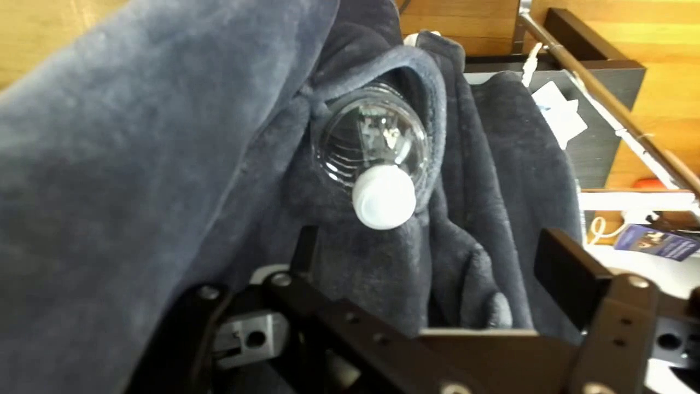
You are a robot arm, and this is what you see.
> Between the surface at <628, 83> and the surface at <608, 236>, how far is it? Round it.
Around 86 cm, point to point.
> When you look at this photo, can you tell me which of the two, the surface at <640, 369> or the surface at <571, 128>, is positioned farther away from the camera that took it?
The surface at <571, 128> is the more distant one.
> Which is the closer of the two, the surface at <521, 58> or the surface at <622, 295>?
The surface at <622, 295> is nearer.
